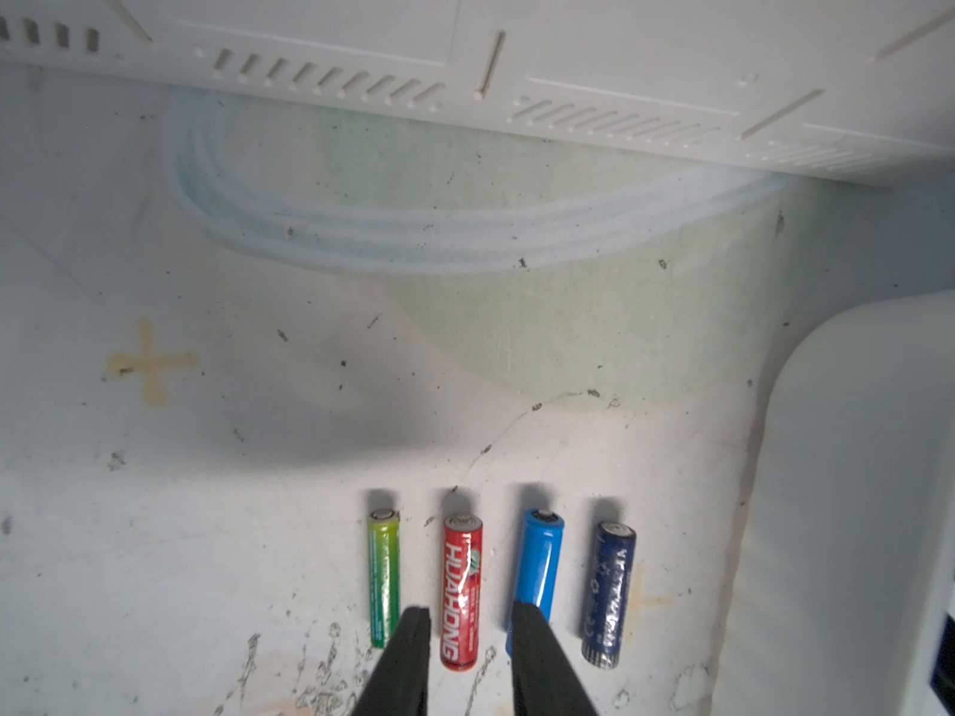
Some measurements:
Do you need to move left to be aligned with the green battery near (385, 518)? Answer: Yep.
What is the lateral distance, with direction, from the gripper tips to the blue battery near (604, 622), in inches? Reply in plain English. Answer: The lateral move that lines the hand up with the blue battery near (604, 622) is 1.9 inches right.
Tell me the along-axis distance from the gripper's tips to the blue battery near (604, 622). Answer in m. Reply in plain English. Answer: The axial distance from the jaws to the blue battery near (604, 622) is 0.029 metres.
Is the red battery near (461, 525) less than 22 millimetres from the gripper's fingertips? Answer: Nope.
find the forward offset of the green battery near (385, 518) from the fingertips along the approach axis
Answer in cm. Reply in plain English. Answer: Along where the gripper points, the separation between its tips and the green battery near (385, 518) is 3.6 centimetres.
